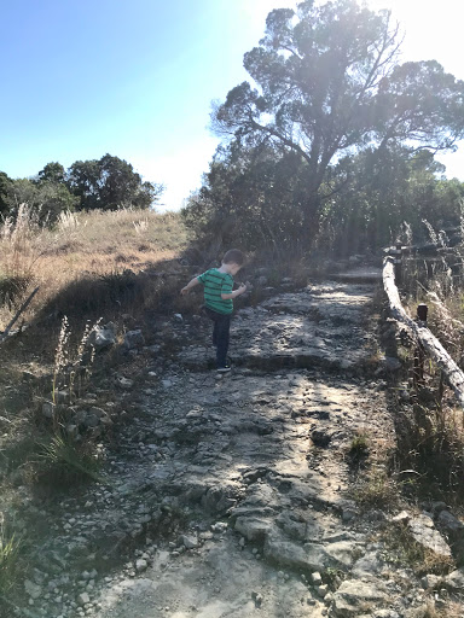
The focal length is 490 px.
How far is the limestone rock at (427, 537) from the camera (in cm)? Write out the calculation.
Edges: (419, 514), (446, 556)
Real size ≈ 29.6 cm
Size in pixels = √((446 − 419)² + (556 − 514)²) = 50 px
Distance = focal length × real size ÷ size in pixels = 490 × 29.6 ÷ 50 = 290.1 cm
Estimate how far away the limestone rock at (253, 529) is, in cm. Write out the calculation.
Edges: (234, 525), (270, 530)
Real size ≈ 22.3 cm
Size in pixels = √((270 − 234)² + (530 − 525)²) = 36 px
Distance = focal length × real size ÷ size in pixels = 490 × 22.3 ÷ 36 = 303.5 cm
